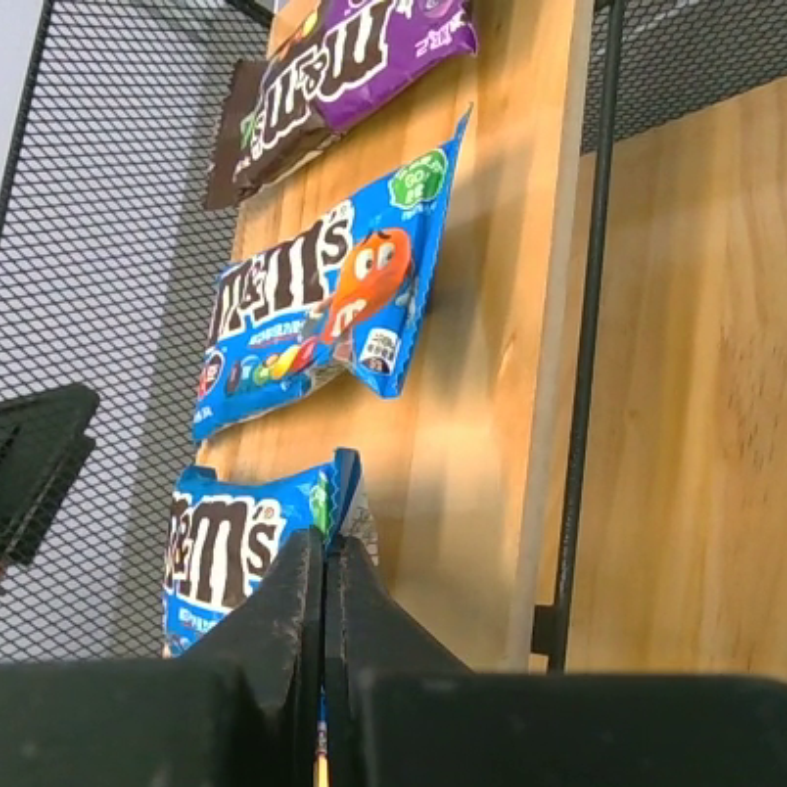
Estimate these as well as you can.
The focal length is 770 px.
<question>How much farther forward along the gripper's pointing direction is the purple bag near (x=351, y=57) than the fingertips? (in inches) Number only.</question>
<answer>5.4</answer>
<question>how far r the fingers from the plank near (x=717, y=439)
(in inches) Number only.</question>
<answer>7.7</answer>
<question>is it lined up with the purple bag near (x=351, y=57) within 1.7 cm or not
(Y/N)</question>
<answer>N</answer>
